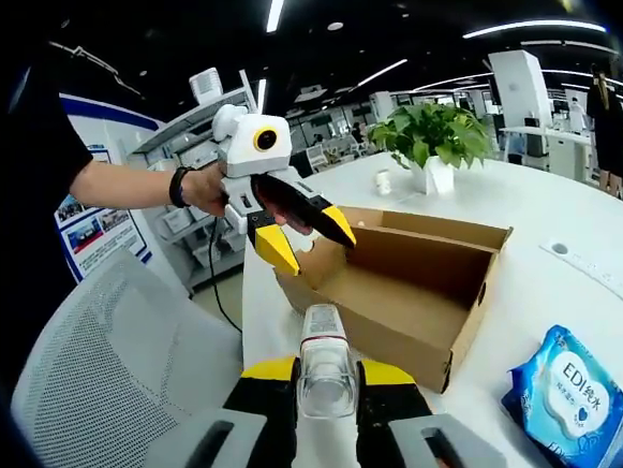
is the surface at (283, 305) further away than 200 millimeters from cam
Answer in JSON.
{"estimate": true}
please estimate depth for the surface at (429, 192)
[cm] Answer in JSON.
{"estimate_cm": 65.0}
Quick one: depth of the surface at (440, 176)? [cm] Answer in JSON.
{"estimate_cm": 60.6}
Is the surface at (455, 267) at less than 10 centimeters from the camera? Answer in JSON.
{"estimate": false}
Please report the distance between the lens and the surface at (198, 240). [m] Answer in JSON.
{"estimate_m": 2.591}
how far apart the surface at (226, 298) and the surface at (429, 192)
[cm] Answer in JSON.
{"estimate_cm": 189.9}
